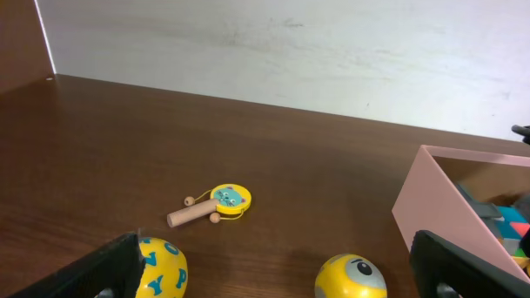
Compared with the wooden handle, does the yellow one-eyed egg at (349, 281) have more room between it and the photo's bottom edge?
No.
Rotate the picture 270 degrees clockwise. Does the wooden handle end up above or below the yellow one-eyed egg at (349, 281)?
Below.
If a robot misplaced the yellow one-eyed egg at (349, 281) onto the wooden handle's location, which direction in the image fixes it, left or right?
Right.
